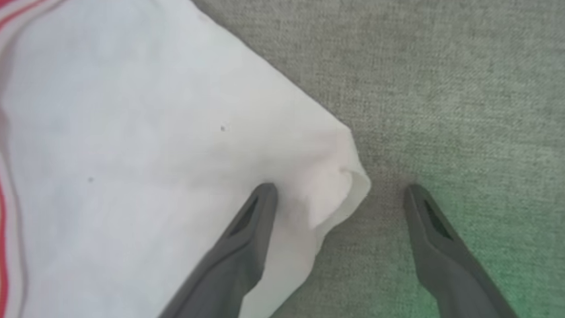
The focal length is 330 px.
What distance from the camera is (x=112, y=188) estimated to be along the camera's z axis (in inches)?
4.36

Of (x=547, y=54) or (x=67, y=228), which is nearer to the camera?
(x=547, y=54)

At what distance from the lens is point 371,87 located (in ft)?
0.311

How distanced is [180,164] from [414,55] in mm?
78

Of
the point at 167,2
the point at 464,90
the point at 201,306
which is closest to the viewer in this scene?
the point at 201,306

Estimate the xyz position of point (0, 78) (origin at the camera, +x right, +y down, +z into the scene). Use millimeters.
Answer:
(-93, -27, 121)

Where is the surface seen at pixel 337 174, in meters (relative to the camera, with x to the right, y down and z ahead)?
(0.016, 0.005, 0.094)

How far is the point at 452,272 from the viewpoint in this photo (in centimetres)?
7.0

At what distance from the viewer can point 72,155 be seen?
114mm

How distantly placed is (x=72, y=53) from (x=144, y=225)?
61mm

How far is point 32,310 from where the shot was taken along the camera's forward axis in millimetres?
117

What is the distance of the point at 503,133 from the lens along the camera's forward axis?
8.4 cm

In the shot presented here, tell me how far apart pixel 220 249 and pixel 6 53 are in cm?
10.2

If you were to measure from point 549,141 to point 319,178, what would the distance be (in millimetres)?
67

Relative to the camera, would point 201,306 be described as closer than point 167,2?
Yes

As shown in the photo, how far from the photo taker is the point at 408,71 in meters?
0.092

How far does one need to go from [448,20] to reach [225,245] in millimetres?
89

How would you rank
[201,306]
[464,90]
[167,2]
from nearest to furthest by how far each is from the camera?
1. [201,306]
2. [464,90]
3. [167,2]

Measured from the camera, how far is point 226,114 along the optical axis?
10.1 centimetres

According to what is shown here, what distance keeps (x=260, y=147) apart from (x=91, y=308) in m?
0.075

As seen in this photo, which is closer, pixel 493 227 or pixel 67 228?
pixel 493 227

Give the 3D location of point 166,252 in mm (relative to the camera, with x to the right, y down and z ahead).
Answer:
(-35, 29, 105)

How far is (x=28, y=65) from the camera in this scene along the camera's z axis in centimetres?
11.9
